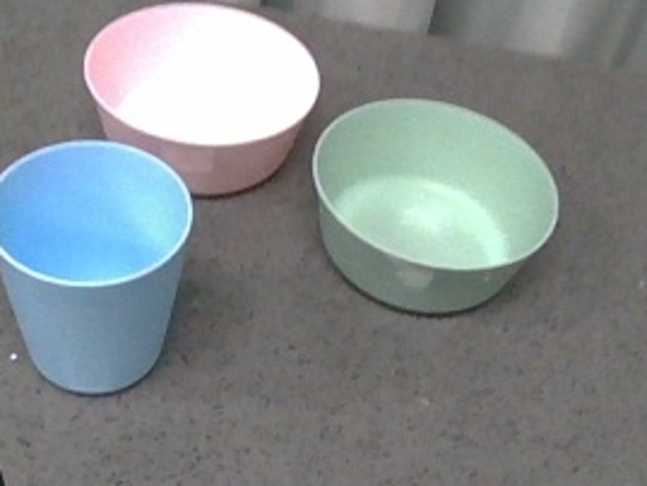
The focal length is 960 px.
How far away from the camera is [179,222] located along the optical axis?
0.375m

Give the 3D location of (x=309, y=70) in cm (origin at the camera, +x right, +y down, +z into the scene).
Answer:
(-0.8, -9.1, 51.4)

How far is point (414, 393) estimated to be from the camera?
0.422m

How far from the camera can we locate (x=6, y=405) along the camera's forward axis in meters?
0.385

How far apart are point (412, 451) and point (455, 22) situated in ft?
1.190

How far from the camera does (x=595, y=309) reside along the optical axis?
0.478 metres

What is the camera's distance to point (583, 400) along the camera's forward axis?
434mm

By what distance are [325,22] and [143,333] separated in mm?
331

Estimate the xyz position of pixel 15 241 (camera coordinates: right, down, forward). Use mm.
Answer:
(-120, 0, 371)

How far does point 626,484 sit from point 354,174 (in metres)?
0.203

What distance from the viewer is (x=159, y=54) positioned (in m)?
0.537

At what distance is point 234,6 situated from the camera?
636 mm

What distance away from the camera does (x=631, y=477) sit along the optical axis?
40.7 cm

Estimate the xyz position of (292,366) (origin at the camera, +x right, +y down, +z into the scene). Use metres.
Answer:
(-0.014, 0.055, 0.423)

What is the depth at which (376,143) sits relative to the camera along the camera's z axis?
0.503 metres
